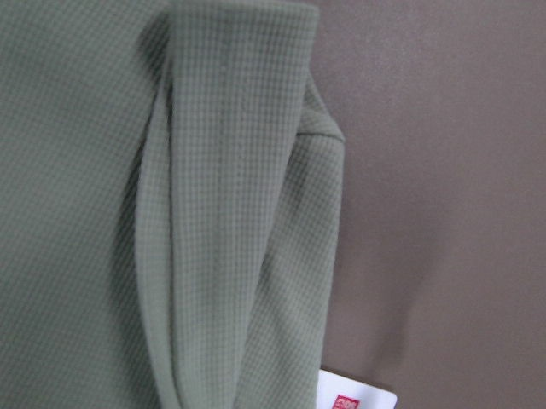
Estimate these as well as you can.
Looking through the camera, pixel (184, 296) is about 5 inches away.
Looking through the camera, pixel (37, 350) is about 5 inches away.
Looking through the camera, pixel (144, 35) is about 5 inches away.
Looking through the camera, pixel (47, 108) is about 5 inches away.
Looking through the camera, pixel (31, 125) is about 5 inches away.
